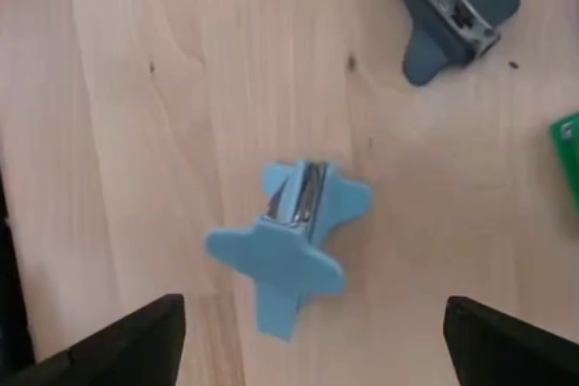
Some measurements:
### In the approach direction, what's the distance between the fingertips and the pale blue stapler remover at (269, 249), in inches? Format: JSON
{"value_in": 0.3}

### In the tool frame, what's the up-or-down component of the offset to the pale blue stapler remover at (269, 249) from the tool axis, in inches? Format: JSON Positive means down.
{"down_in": -0.6}

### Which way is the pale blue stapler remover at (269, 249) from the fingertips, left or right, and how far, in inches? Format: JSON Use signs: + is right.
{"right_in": -0.5}

